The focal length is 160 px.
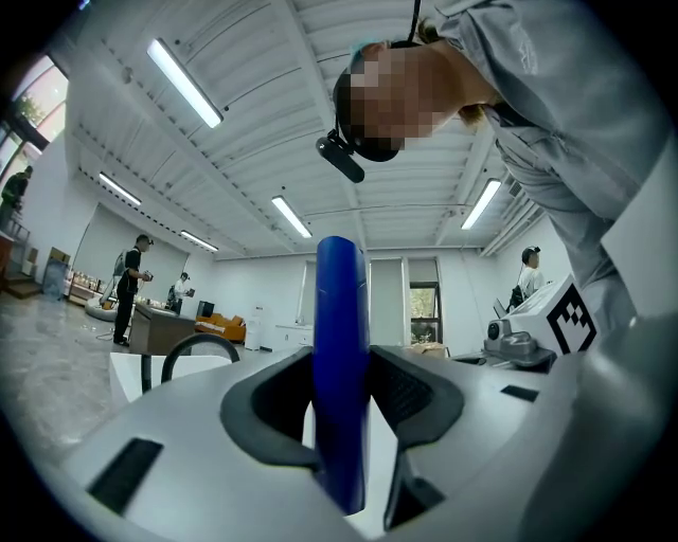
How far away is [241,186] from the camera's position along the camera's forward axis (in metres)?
2.26

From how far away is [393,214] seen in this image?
2.81 metres

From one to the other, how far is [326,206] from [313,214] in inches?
11.15

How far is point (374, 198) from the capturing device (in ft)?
8.12

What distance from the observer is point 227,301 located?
439.6 cm

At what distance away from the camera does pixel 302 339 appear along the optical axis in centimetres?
305.1

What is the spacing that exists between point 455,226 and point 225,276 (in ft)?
21.68

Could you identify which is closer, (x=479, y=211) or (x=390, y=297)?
(x=479, y=211)

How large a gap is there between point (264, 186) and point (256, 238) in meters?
1.97

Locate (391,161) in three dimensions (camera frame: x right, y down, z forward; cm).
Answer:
(68.8, -140.6, 179.2)

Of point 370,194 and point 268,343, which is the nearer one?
point 370,194

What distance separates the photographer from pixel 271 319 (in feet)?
12.72

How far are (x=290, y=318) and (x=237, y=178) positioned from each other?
125.21 inches

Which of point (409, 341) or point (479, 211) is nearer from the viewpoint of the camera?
point (479, 211)

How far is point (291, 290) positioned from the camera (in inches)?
157.83

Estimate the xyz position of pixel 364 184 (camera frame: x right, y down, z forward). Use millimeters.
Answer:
(397, -1273, 2220)

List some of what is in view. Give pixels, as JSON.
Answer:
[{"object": "bottle", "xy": [339, 361]}]

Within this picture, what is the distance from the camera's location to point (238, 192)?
91.51 inches
